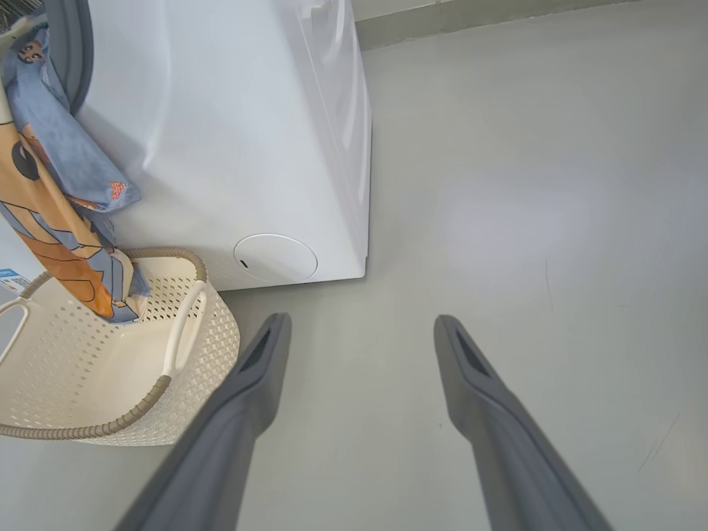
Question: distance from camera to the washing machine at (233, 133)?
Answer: Its depth is about 30.3 centimetres.

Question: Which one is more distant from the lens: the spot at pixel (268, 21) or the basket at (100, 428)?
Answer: That would be the basket at (100, 428).

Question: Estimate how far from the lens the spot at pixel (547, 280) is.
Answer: Roughly 43.4 centimetres from the viewpoint.

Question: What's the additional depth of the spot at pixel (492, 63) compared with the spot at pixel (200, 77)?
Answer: 49.3 centimetres more distance.

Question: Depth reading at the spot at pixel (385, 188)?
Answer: The spot at pixel (385, 188) sits about 59.6 centimetres away.

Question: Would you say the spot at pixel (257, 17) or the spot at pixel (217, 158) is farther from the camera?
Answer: That's the spot at pixel (217, 158).

